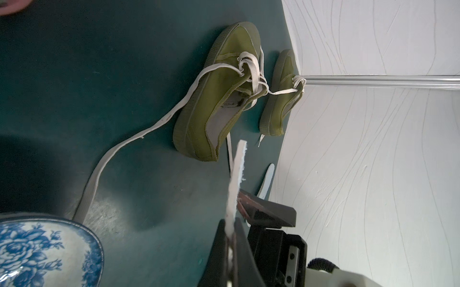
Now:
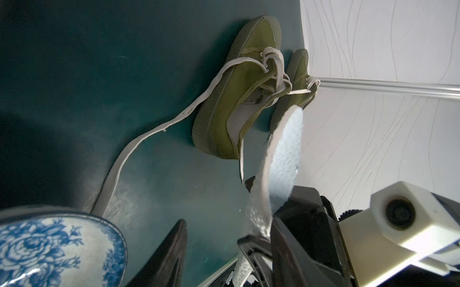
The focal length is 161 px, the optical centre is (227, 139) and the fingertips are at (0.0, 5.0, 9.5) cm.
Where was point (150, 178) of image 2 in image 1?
[132, 183]
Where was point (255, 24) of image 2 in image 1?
[230, 31]
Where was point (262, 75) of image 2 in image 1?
[238, 79]
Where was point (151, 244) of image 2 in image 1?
[138, 246]
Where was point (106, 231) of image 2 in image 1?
[81, 233]
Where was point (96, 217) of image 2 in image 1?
[68, 220]
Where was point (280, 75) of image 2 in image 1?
[255, 78]
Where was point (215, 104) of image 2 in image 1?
[192, 110]
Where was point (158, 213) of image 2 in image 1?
[143, 217]
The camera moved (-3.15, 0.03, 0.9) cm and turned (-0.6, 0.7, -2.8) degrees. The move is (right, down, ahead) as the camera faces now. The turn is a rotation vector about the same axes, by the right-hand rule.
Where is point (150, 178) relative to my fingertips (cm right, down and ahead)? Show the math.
In image 1: (132, 183)
Lens distortion: small
Without the rotation = (132, 183) rotated by (0.6, -0.7, 2.8) degrees = (128, 177)
Parallax in x = 128 - 150 = -22 px
Pixels from centre = 128 - 227 = -99 px
Depth = (focal length · move right - pixels from centre · move ahead) / parallax = (161 · (-3.15) - (-99) · 0.9) / (-22) = (-507.15 - (-89.1)) / (-22) = -418.05 / (-22) = 19.0 cm
Right of the camera ≈ -9.1 cm
Down from the camera ≈ 4.3 cm
Offset = (right, down, depth) - fingertips = (-9.1, 4.3, 19.0) - (0.0, 5.0, 9.5) = (-9.1, -0.7, 9.5) cm
Between the fingers? no
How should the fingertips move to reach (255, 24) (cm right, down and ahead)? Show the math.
In image 1: (230, 31)
Lens distortion: small
Without the rotation = (230, 31) rotated by (0.6, -0.7, 2.8) degrees = (233, 29)
Parallax in x = 233 - 255 = -22 px
Pixels from centre = 233 - 227 = 6 px
Depth = (focal length · move right - pixels from centre · move ahead) / parallax = (161 · (-3.15) - 6 · 0.9) / (-22) = (-507.15 - 5.4) / (-22) = -512.55 / (-22) = 23.3 cm
Right of the camera ≈ 4.0 cm
Down from the camera ≈ -15.6 cm
Offset = (right, down, depth) - fingertips = (4.0, -15.6, 23.3) - (0.0, 5.0, 9.5) = (4.0, -20.6, 13.8) cm
Between the fingers? no
